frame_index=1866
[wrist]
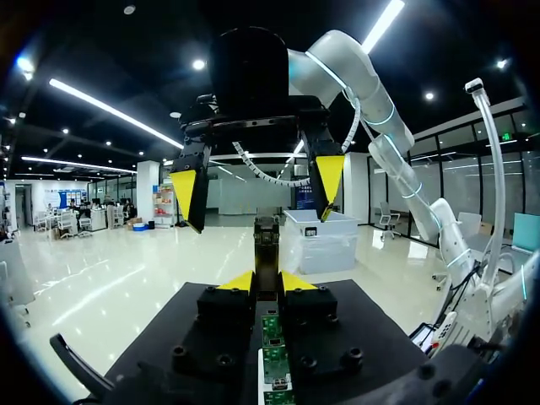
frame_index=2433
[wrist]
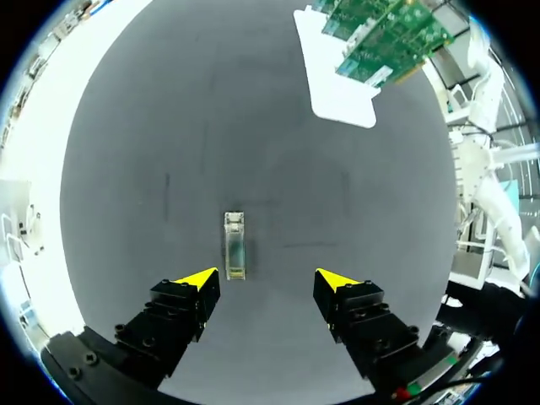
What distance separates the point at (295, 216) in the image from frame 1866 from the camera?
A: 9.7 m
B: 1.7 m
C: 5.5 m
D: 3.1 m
D
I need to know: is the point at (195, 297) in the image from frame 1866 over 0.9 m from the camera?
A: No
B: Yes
A
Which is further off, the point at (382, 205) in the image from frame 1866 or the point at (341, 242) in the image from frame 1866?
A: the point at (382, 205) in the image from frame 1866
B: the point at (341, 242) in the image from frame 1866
A
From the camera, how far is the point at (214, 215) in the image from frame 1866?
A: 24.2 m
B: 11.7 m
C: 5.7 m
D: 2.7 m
C
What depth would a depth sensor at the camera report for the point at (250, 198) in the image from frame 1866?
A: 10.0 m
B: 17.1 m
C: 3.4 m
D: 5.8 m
D
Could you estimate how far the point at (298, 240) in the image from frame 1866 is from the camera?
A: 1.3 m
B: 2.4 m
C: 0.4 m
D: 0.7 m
B
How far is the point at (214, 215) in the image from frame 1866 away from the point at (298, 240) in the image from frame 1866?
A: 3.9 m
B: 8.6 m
A
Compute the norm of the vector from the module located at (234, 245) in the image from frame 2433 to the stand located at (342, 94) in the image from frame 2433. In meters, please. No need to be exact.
0.2 m
